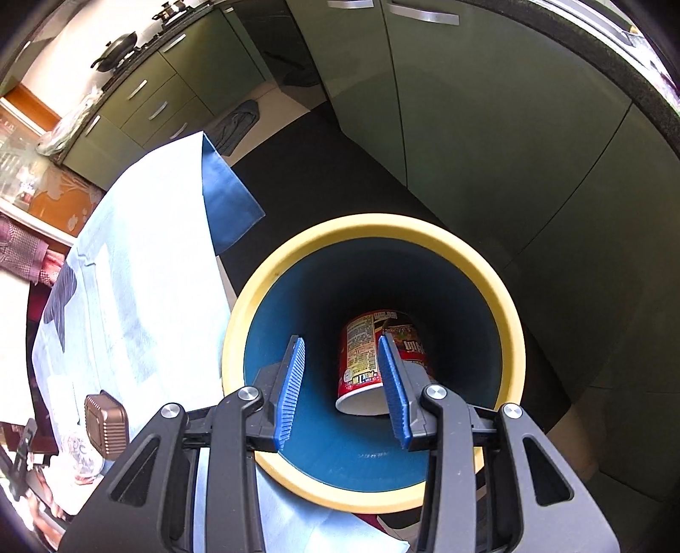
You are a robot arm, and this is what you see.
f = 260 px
Q: What's the depth of the spot at (340, 198) in this frame, in centimetres? Format: JSON
A: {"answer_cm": 92.7}
Q: camera to the spot at (374, 170) distance pls
[centimetres] Format: JSON
A: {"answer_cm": 91.0}
Q: Tell me the distance from the viewpoint to the spot at (532, 308). [centimetres] Format: JSON
A: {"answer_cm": 53.9}
Q: Work out how far the spot at (408, 443) is from the camera's viewpoint. [centimetres] Format: JSON
A: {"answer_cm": 6.3}
Q: distance from camera to the spot at (509, 113), in centimetres? Format: JSON
A: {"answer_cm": 25.6}
Q: Of the spot at (346, 429) and the spot at (511, 181), which one is farther from the camera? Format: JSON
A: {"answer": "spot at (511, 181)"}
Q: Estimate the distance that separates the spot at (346, 429) and the spot at (511, 181). [centimetres] Format: JSON
A: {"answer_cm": 46.0}
Q: Can you measure the spot at (340, 198) to the spot at (532, 308), in centimetres? Format: JSON
A: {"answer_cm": 73.0}
